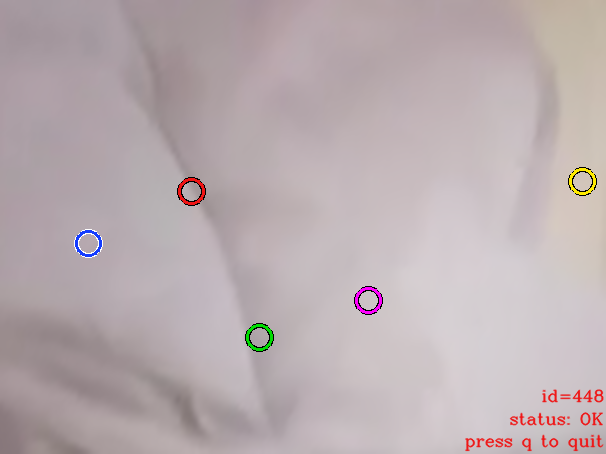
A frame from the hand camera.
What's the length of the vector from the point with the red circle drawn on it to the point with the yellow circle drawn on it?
About 4.7 inches apart.
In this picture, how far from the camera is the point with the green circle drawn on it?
I'd estimate 9.8 inches.
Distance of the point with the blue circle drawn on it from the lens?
About 9.2 inches from the camera.
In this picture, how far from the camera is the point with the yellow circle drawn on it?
Depth: 11.9 inches.
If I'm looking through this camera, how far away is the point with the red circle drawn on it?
9.9 inches or so.
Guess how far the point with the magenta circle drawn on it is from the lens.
About 9.7 inches from the camera.
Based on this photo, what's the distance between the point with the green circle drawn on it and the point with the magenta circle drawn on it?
That's roughly 1.1 inches.
